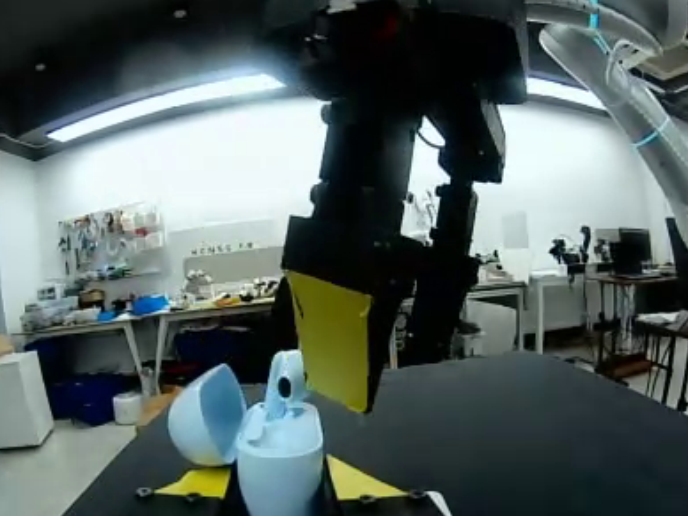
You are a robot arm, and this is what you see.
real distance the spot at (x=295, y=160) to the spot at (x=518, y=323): 7 feet
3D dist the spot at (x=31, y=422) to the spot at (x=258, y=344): 5 feet
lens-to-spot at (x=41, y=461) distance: 5 feet
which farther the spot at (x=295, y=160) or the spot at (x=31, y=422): the spot at (x=295, y=160)
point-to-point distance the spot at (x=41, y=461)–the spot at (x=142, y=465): 7 feet
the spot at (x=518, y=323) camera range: 8 feet
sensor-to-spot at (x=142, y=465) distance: 1 foot
